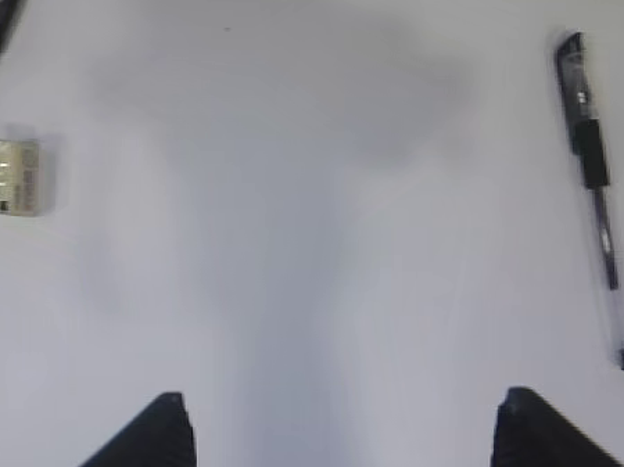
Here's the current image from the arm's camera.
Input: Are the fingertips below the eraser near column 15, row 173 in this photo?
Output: yes
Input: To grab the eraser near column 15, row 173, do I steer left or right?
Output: left
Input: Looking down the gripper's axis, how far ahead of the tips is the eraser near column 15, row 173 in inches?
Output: 7.3 inches
